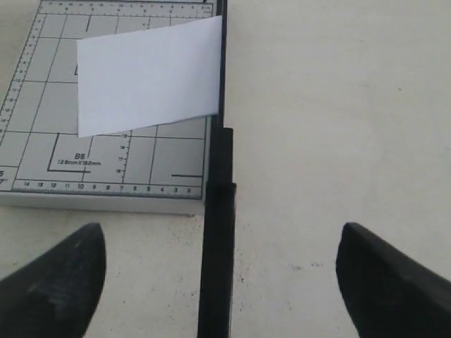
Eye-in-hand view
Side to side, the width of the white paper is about 4.8 inches.
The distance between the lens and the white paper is 12.0 inches.
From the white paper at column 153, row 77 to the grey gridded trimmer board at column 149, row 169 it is 3.5 inches.
